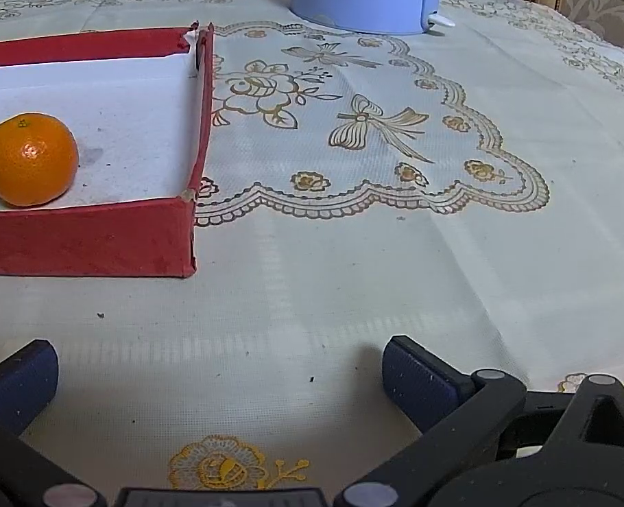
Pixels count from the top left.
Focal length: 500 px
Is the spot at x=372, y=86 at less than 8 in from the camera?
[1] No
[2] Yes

1

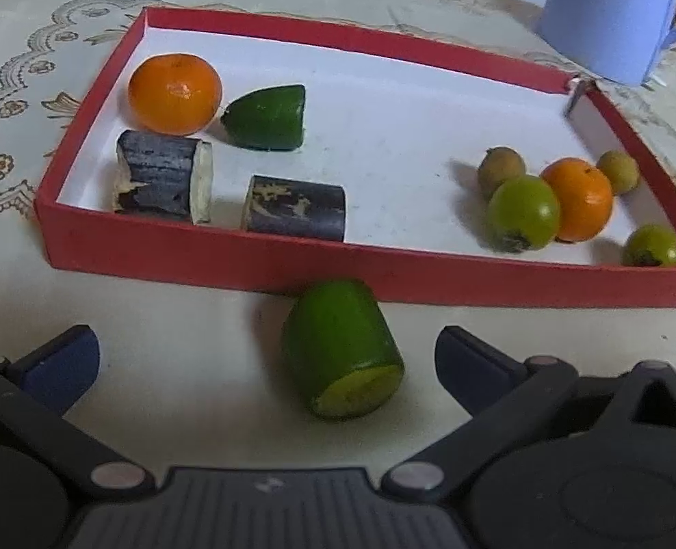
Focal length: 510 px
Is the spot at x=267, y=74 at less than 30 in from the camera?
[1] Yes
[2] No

1

